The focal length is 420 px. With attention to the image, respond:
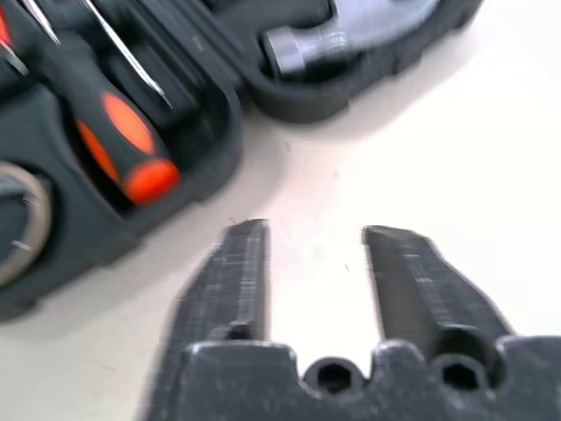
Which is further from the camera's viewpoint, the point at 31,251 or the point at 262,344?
the point at 31,251

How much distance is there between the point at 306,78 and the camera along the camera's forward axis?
0.607 feet

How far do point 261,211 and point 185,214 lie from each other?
3.3cm

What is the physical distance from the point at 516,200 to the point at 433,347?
0.439ft

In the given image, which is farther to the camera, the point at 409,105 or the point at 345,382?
the point at 409,105

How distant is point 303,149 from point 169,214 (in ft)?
0.221

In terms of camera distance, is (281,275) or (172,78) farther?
(172,78)

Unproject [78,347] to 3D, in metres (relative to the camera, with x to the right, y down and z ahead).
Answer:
(-0.077, 0.052, 0.159)

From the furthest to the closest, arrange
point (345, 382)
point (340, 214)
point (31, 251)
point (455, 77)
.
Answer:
point (455, 77), point (340, 214), point (31, 251), point (345, 382)

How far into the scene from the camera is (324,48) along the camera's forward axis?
18.8 cm

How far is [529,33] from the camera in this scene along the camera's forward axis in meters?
0.217

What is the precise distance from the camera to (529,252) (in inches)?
6.55

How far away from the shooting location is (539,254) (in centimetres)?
16.6

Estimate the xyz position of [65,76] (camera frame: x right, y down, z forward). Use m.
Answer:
(-0.095, -0.059, 0.188)

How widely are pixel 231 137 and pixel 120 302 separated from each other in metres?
0.079

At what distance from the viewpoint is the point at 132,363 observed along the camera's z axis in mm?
155

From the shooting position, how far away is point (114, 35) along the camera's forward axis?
7.83 inches

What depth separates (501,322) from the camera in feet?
0.231

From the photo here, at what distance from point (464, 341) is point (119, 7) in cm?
21.3

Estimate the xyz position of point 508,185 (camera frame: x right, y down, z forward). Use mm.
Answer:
(100, -11, 180)

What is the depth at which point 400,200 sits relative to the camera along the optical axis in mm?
179

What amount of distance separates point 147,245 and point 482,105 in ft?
0.545

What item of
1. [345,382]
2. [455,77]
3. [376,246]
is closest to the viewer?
[345,382]
